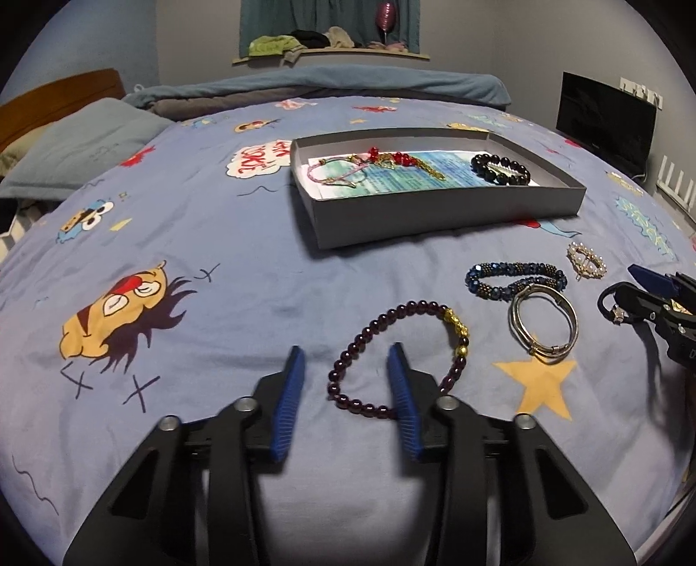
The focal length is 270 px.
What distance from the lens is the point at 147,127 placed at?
24.44 inches

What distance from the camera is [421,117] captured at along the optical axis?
22.01 inches

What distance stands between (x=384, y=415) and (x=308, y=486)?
0.131 ft

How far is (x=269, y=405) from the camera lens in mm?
82

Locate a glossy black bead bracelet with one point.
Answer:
[500, 170]

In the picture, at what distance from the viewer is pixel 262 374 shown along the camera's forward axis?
4.24 inches

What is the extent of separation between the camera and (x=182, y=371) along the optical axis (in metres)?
0.104

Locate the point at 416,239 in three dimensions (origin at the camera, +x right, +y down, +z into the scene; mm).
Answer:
(47, -34, 180)

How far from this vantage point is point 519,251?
0.168 m

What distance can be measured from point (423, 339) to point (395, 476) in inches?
2.54

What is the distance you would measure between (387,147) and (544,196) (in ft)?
0.677

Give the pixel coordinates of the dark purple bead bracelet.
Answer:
(370, 331)

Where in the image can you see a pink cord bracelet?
(335, 172)

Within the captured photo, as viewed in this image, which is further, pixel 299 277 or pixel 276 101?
pixel 276 101

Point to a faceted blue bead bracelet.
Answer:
[513, 278]

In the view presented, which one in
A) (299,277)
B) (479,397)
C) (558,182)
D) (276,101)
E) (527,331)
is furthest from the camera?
(276,101)

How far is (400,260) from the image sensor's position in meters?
0.166

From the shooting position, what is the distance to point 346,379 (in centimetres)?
10.8

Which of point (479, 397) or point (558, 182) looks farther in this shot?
point (558, 182)

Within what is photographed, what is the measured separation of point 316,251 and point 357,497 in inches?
5.73

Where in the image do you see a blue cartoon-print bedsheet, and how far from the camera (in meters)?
(244, 278), 0.158 meters

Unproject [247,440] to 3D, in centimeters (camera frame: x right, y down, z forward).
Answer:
(-3.0, 4.6, 6.7)

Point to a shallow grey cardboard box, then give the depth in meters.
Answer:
(448, 217), 0.178 meters
